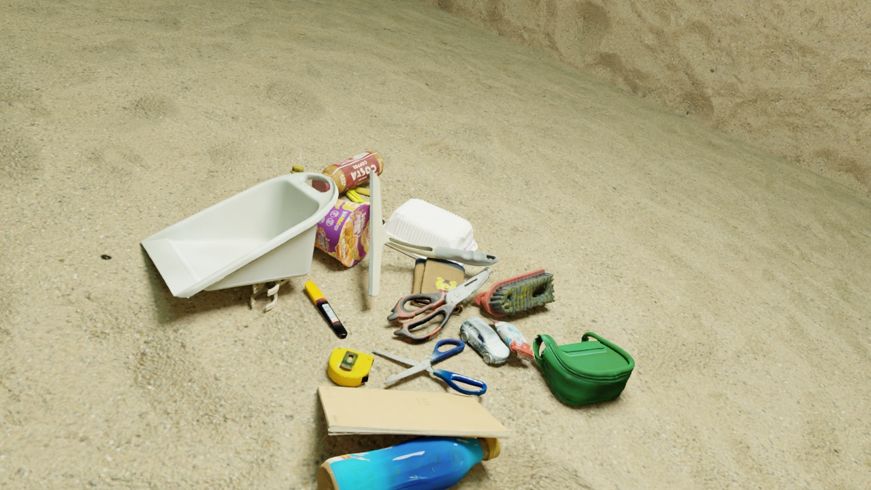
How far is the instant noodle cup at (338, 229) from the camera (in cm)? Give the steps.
Edge pixels: (345, 200), (345, 267)
Real size across the line of sight ~ 11.3 cm
Size in pixels = 267 - 200 = 67 px
Focal length ~ 620 px
Distance from the camera = focal length * real size / size in pixels = 620 * 11.3 / 67 = 104.6 cm
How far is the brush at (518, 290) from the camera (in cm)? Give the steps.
Edge pixels: (474, 302), (553, 277)
Real size across the line of sight ~ 14.1 cm
Size in pixels = sqrt((553 - 474)**2 + (302 - 277)**2) = 83 px
Distance from the camera = focal length * real size / size in pixels = 620 * 14.1 / 83 = 105.3 cm
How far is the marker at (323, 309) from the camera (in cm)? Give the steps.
Edge pixels: (306, 281), (345, 337)
Real size across the line of sight ~ 10.3 cm
Size in pixels = sqrt((345 - 306)**2 + (337 - 281)**2) = 68 px
Distance from the camera = focal length * real size / size in pixels = 620 * 10.3 / 68 = 93.9 cm
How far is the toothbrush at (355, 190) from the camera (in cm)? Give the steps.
Edge pixels: (290, 171), (370, 194)
Real size across the line of sight ~ 17.2 cm
Size in pixels = sqrt((370 - 290)**2 + (194 - 171)**2) = 83 px
Distance from the camera = focal length * real size / size in pixels = 620 * 17.2 / 83 = 128.5 cm
